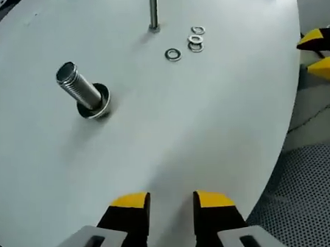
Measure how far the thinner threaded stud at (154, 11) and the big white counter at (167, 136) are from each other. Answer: Estimated: 148 mm.
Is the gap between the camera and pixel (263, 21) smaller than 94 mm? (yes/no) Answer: no
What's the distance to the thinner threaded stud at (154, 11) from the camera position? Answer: The depth is 152 mm.
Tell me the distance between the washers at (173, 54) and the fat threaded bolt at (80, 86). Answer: Best guess: 113 mm.
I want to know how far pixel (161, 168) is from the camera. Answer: I'd say 138 mm.
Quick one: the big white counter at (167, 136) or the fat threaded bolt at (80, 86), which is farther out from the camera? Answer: The big white counter is farther.
